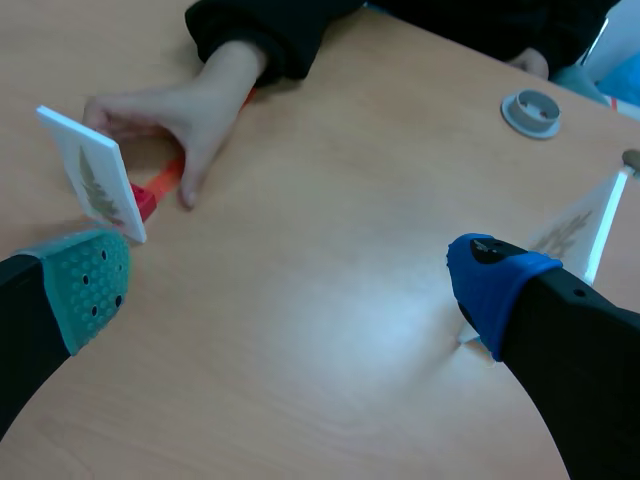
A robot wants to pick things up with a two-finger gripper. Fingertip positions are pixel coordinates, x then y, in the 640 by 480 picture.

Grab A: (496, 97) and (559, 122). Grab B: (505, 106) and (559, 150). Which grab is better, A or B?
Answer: A

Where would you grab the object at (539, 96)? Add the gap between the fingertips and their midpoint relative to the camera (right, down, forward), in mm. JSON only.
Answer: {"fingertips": [[499, 94], [558, 131]], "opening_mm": 90, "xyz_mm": [266, -165, 509]}

